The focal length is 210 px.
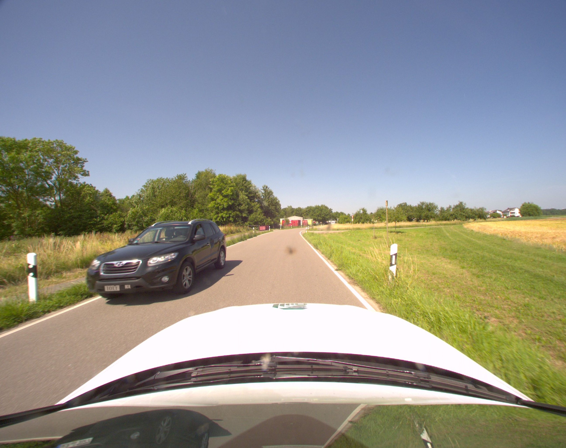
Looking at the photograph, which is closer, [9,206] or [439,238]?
[439,238]

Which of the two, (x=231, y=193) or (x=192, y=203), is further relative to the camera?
(x=192, y=203)

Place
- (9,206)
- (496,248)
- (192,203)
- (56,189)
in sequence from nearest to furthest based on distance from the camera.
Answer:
(496,248) < (9,206) < (56,189) < (192,203)

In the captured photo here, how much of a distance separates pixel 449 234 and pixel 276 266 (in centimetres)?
2912

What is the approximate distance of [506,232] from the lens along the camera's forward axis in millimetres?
21247

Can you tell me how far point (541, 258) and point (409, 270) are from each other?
7268mm

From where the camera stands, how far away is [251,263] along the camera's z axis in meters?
8.30

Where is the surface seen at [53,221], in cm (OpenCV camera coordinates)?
(-3919, -17, 3557)

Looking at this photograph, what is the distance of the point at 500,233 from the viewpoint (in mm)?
22011

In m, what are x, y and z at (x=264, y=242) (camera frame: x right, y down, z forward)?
(-1.83, 1.62, 17.27)

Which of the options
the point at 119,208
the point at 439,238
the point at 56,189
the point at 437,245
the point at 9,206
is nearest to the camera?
the point at 437,245

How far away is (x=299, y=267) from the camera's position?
7230 mm

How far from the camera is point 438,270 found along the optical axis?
8.81m

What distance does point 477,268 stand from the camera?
856 centimetres

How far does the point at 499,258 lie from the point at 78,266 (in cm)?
1972

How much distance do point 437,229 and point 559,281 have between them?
3849 cm

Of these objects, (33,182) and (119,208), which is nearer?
(33,182)

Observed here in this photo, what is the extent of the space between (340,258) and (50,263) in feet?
36.7

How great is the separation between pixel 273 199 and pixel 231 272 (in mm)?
56615

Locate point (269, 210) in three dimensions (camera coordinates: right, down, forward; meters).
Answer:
(-5.17, -3.41, 62.42)

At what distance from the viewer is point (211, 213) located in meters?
44.7

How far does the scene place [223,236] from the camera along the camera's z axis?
317 inches

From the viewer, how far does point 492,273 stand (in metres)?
8.10
